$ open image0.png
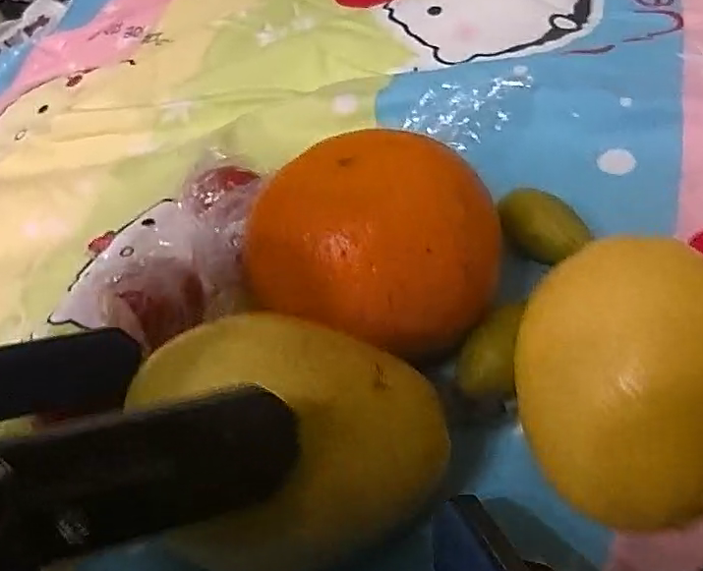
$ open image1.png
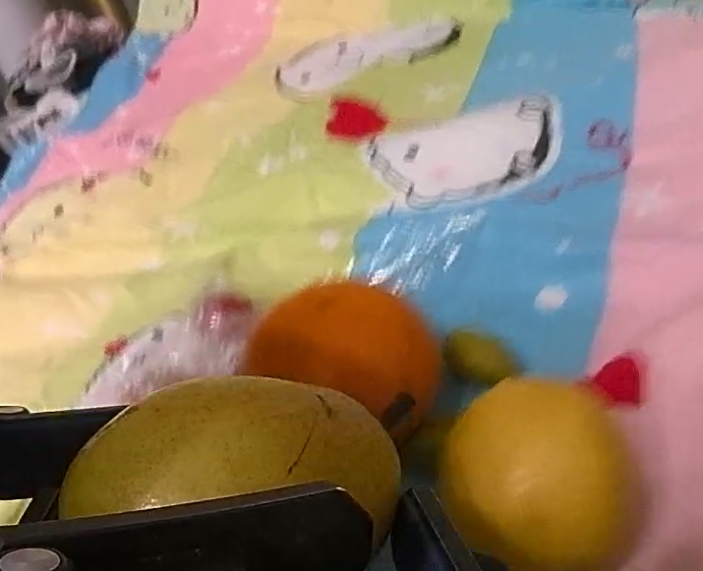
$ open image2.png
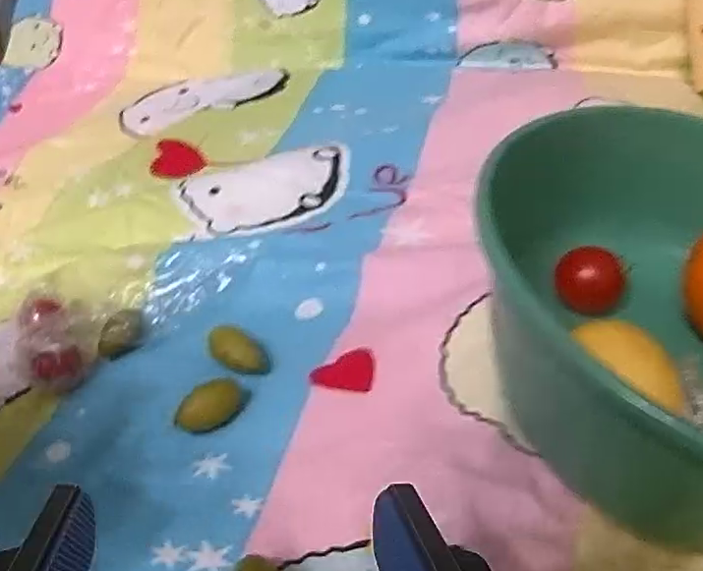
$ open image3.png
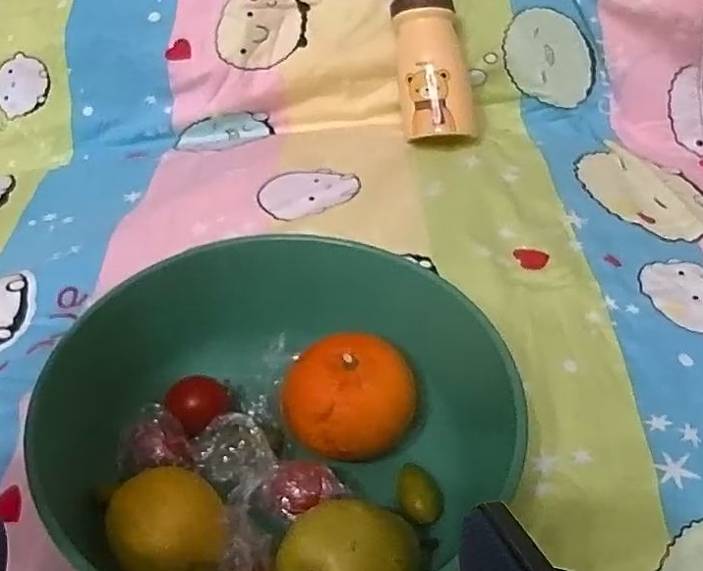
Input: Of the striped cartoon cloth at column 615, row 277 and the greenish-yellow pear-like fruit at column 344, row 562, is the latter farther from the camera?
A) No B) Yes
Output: A) No
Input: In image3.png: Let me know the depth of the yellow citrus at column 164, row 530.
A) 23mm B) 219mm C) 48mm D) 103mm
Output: B) 219mm
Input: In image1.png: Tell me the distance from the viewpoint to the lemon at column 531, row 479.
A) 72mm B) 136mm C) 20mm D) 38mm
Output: B) 136mm
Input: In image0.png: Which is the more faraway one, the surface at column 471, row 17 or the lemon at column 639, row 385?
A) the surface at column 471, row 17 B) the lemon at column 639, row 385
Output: A) the surface at column 471, row 17
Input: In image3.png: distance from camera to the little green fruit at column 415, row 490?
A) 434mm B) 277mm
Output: B) 277mm
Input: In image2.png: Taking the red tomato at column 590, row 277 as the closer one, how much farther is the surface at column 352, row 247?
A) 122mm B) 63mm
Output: B) 63mm
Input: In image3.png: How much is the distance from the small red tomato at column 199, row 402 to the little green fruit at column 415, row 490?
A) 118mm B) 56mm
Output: A) 118mm
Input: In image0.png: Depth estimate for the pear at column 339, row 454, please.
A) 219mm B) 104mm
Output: B) 104mm
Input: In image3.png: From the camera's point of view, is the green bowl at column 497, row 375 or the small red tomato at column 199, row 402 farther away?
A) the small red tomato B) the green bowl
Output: A) the small red tomato
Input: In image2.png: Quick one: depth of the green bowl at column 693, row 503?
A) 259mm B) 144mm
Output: B) 144mm
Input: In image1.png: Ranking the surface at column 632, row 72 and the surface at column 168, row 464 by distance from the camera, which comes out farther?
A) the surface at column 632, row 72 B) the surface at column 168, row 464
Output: A) the surface at column 632, row 72
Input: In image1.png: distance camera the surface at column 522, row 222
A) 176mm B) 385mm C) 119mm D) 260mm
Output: D) 260mm
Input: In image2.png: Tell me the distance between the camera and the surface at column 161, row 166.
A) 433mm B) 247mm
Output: A) 433mm
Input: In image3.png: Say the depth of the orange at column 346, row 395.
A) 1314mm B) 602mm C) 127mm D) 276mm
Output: D) 276mm
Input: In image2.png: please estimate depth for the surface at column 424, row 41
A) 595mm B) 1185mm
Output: A) 595mm
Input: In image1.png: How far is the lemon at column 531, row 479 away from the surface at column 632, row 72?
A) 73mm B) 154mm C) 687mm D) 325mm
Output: D) 325mm
